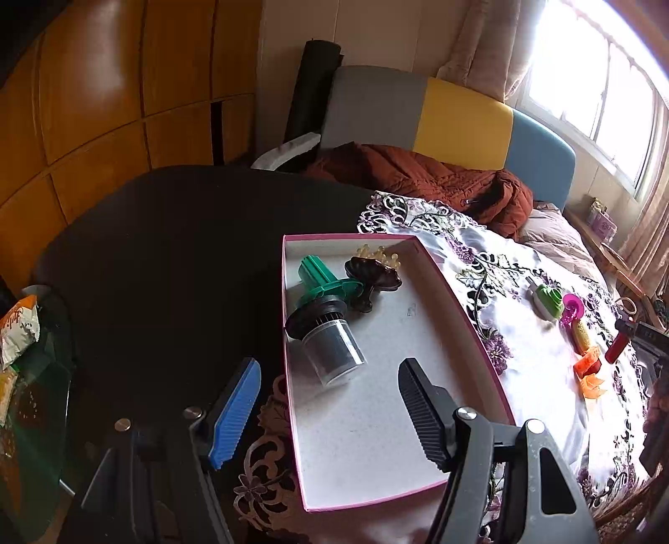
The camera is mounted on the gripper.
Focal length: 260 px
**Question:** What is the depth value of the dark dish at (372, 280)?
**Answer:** 26.8 centimetres

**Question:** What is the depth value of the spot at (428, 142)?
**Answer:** 81.4 centimetres

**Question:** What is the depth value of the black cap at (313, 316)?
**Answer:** 21.2 centimetres

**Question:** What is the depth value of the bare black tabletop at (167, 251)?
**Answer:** 32.9 centimetres

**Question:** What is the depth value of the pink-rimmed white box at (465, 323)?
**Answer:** 24.9 centimetres

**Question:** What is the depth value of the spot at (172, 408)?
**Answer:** 18.5 centimetres

